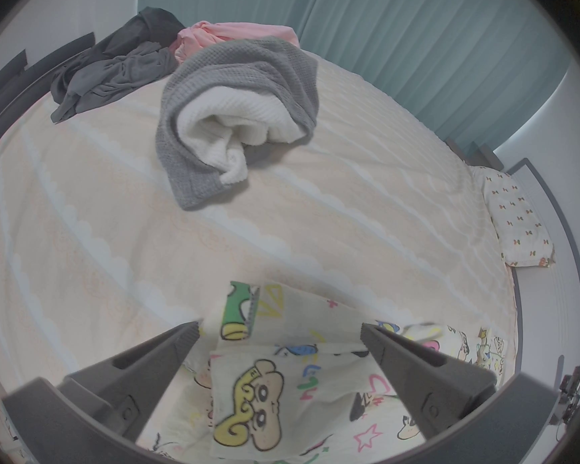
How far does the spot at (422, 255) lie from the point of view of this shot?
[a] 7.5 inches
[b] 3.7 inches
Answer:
a
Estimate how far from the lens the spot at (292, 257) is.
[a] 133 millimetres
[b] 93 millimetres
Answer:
a
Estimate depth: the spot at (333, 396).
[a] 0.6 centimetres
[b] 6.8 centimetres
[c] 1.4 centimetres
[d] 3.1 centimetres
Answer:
b
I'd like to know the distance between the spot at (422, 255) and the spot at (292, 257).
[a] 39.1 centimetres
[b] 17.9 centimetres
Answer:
b
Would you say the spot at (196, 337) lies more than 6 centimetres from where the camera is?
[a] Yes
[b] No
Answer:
a
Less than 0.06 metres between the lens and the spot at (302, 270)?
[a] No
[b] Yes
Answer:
a
